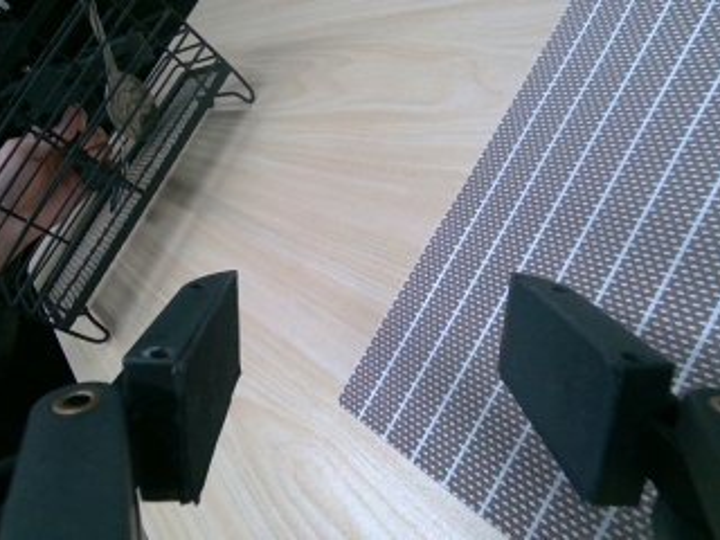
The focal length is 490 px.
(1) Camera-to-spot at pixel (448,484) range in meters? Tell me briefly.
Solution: I'd say 0.142 meters.
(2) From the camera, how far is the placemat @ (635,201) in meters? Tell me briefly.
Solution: I'd say 0.148 meters.
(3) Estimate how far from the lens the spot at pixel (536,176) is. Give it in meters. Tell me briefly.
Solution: Close to 0.172 meters.
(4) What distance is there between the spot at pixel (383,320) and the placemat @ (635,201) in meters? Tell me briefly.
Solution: Close to 0.088 meters.
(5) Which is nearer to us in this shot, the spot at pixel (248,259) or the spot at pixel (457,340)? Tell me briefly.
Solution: The spot at pixel (457,340) is nearer.
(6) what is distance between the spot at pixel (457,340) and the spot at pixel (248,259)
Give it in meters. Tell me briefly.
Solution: 0.133 meters or so.
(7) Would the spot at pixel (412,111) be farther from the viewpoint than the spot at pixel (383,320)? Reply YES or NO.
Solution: YES.
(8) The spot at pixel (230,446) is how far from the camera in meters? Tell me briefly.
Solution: I'd say 0.201 meters.
